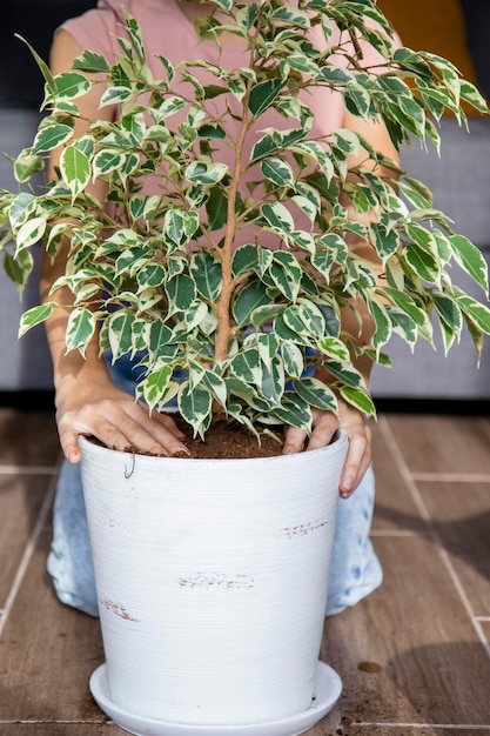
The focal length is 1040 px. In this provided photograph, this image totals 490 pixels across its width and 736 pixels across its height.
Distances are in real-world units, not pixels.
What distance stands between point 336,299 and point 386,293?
0.09 metres

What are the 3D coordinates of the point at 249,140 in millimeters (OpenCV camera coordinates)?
(6, -311, 1427)

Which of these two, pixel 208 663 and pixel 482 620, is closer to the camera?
pixel 208 663

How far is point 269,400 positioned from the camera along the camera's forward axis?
1.01 meters

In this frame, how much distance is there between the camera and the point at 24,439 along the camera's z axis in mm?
2227

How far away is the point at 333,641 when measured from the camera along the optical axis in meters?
1.37

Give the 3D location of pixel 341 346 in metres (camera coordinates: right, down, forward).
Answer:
(0.09, -0.02, 0.99)

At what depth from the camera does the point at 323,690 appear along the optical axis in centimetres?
118

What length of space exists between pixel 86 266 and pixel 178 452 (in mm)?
203

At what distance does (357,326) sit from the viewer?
128 centimetres

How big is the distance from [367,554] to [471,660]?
22 cm

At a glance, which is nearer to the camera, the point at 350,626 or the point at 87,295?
the point at 87,295

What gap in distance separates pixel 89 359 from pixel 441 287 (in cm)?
40

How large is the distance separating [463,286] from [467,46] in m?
1.12

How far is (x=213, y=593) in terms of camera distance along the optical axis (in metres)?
1.01

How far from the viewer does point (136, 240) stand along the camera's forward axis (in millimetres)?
974

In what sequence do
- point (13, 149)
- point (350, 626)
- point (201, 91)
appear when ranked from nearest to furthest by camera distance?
point (201, 91)
point (350, 626)
point (13, 149)

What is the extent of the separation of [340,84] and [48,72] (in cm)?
26

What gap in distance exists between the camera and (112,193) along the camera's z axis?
109cm

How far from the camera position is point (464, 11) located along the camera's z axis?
3.04 m

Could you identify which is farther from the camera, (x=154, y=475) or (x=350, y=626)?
(x=350, y=626)

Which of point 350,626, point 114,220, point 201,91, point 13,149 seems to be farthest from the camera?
point 13,149

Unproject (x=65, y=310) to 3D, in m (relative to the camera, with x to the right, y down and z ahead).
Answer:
(-0.21, -0.07, 1.24)
